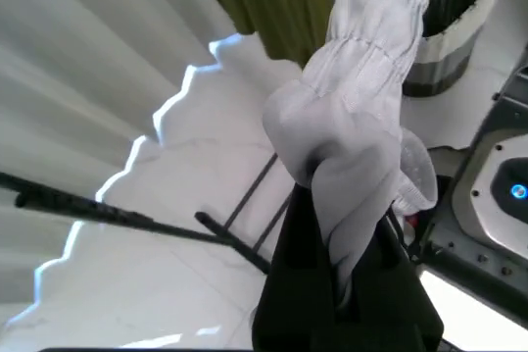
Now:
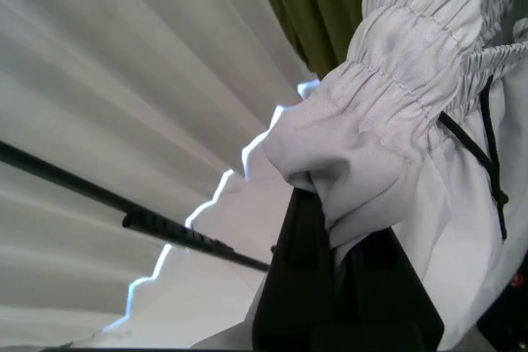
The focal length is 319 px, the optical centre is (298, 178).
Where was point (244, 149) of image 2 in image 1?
[155, 113]
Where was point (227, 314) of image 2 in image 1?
[154, 284]
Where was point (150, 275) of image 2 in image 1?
[60, 255]
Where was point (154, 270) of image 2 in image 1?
[64, 250]
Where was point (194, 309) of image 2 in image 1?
[117, 284]
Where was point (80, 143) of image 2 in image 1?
out of view
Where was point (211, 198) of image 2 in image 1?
[123, 168]
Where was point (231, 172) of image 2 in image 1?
[143, 138]
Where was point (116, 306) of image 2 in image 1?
[21, 294]
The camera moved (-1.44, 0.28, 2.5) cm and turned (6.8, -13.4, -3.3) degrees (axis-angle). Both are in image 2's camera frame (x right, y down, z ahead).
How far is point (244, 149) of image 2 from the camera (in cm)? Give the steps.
Same point in image 1: (155, 113)
Lens distortion: small
Corrected for the turn = (155, 113) rotated by (-6.8, 13.4, 3.3) degrees = (242, 150)
Parallax in x = 242 - 244 = -2 px, too small to triangulate
Depth ≈ 148.6 cm
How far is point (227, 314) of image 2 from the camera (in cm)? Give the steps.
Same point in image 1: (154, 284)
Lens distortion: small
Corrected for the turn = (154, 284) rotated by (-6.8, 13.4, 3.3) degrees = (226, 312)
Parallax in y = 312 - 314 = -2 px, too small to triangulate
Depth ≈ 121.0 cm
